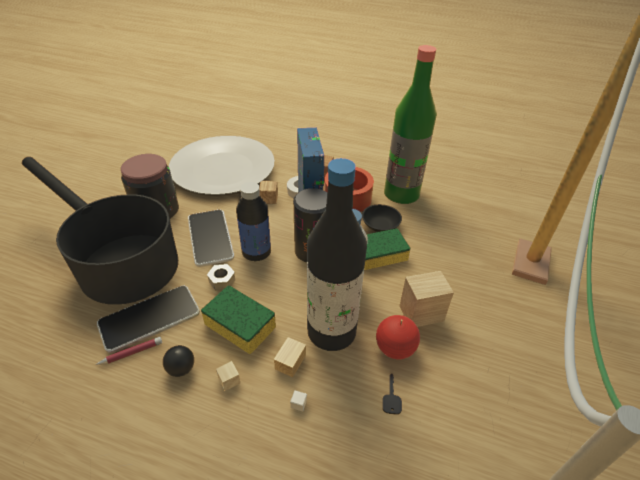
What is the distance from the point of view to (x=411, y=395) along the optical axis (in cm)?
62.1

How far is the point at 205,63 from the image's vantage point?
4.739 feet

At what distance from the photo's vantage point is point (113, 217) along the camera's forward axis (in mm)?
802

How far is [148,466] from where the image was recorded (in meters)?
0.546

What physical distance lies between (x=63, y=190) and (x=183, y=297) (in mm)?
285

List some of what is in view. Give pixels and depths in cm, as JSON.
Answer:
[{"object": "sponge", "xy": [239, 319], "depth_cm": 66.4}, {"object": "pen", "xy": [131, 351], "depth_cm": 65.3}]

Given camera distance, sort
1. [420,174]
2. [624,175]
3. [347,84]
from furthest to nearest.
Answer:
1. [347,84]
2. [624,175]
3. [420,174]

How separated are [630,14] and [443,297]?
1977 millimetres

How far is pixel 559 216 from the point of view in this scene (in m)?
0.721

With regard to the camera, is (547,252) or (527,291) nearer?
(527,291)

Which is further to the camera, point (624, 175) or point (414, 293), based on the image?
point (624, 175)

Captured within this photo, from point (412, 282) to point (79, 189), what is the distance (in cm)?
71.8

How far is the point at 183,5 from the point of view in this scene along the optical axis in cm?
188.4

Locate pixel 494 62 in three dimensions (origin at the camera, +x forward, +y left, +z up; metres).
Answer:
(1.496, -0.579, 0.589)

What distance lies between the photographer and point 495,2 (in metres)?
2.002

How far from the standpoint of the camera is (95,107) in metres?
1.213

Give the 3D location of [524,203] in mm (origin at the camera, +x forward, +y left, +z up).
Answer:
(941, -426, 76)

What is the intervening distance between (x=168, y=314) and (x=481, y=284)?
51.9cm
